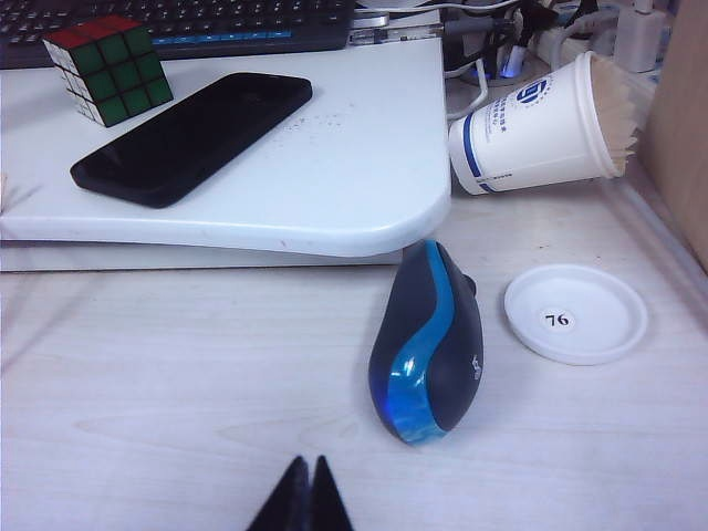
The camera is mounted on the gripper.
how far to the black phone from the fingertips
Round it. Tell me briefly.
The fingertips are 11 inches from the black phone.
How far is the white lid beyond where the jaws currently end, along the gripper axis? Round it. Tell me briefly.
Still 6 inches.
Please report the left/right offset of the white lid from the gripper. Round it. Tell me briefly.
It's 5 inches right.
